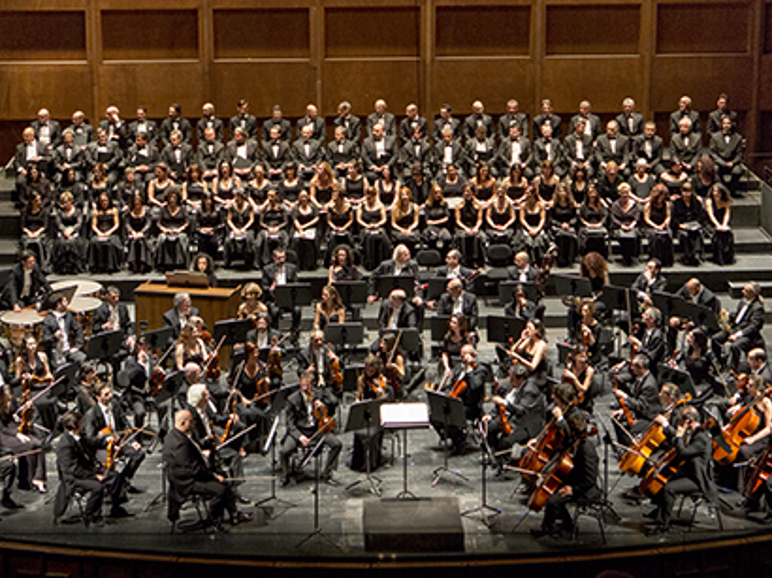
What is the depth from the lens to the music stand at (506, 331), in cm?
1427.3
